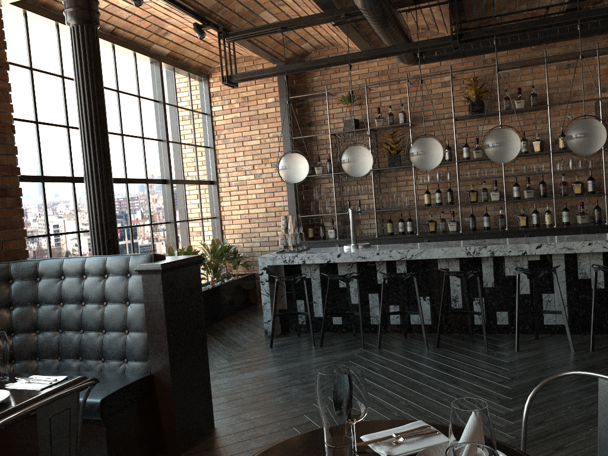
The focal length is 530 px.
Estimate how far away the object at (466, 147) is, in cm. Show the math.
Edge pixels: (465, 138), (467, 159)
True size ≈ 29.0 cm
Size in the image = √((467 - 465)² + (159 - 138)²) = 21 px
Depth = focal length × true size / size in the image = 530 × 29.0 / 21 = 731.9 cm
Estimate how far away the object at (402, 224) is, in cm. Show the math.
Edge pixels: (402, 214), (401, 234)
True size ≈ 28.6 cm
Size in the image = √((402 - 401)² + (234 - 214)²) = 20 px
Depth = focal length × true size / size in the image = 530 × 28.6 / 20 = 757.9 cm
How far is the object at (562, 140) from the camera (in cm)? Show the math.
Edge pixels: (561, 127), (564, 149)
True size ≈ 28.2 cm
Size in the image = √((564 - 561)² + (149 - 127)²) = 22 px
Depth = focal length × true size / size in the image = 530 × 28.2 / 22 = 679.4 cm
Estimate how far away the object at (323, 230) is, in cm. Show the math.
Edge pixels: (321, 218), (322, 239)
True size ≈ 31.4 cm
Size in the image = √((322 - 321)² + (239 - 218)²) = 21 px
Depth = focal length × true size / size in the image = 530 × 31.4 / 21 = 792.5 cm
